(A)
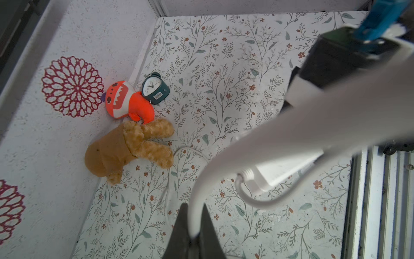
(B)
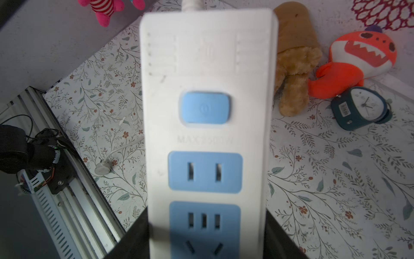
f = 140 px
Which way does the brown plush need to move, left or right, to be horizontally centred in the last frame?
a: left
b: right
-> a: left
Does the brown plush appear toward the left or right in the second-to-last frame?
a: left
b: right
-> a: left
